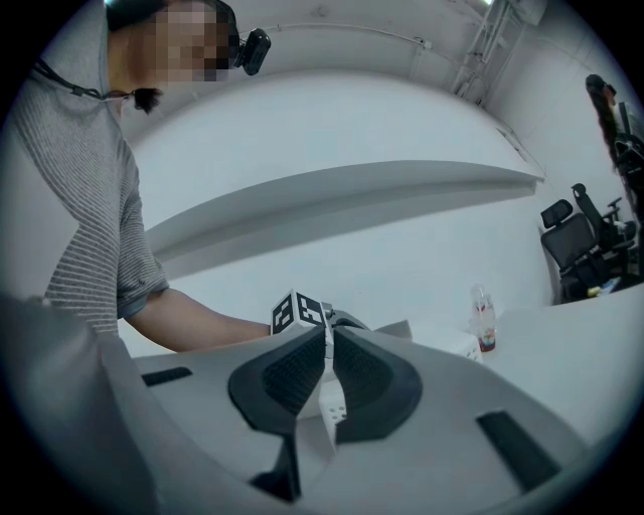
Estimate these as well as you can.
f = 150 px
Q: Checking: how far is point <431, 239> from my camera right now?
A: It's 0.541 m away.
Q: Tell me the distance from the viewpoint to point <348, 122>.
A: 0.484 m from the camera.
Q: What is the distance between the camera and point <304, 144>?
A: 0.441 m.
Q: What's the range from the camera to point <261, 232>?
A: Somewhere near 0.529 m.
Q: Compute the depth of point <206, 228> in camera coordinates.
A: 0.506 m from the camera.
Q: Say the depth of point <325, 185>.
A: The camera is 0.490 m from point <325, 185>.
